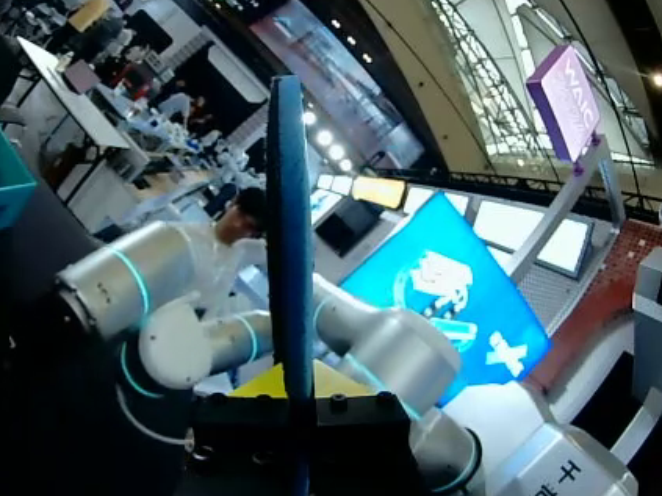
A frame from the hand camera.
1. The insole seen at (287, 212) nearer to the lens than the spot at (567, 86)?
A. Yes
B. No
A.
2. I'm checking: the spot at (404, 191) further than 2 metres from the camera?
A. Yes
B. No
A.
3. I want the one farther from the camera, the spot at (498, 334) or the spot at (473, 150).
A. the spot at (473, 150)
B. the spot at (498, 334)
A.
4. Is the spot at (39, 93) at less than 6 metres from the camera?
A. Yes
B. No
A.
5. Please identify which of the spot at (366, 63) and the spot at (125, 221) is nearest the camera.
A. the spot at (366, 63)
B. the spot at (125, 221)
B.
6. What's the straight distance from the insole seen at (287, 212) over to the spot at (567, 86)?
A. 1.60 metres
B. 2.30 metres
B.
